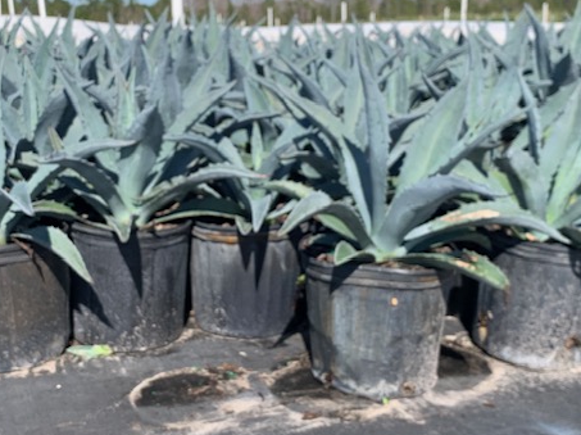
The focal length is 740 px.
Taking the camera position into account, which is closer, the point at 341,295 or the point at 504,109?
the point at 341,295

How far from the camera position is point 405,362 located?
2.38 metres

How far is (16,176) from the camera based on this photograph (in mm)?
2583

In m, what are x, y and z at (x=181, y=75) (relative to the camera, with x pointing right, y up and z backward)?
(-0.49, 0.65, -3.33)

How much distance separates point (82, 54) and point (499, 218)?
2769mm

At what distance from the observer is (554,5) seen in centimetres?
3002

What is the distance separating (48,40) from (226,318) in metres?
1.40

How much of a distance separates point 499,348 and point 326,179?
0.87m

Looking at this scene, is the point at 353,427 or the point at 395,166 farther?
the point at 395,166

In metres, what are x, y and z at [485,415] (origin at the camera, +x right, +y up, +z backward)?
(0.60, -0.61, -2.33)

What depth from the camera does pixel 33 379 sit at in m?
2.47

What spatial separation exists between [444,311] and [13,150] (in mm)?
1531

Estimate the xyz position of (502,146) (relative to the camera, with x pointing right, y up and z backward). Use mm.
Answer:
(926, 310, -3298)

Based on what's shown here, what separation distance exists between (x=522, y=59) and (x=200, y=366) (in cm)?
242

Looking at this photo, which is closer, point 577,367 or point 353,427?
point 353,427

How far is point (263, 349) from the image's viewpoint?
9.15ft

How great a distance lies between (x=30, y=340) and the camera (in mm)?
2516

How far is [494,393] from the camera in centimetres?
247

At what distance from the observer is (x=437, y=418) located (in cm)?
229

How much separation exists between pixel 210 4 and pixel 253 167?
201 cm

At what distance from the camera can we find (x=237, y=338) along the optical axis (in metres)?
2.87
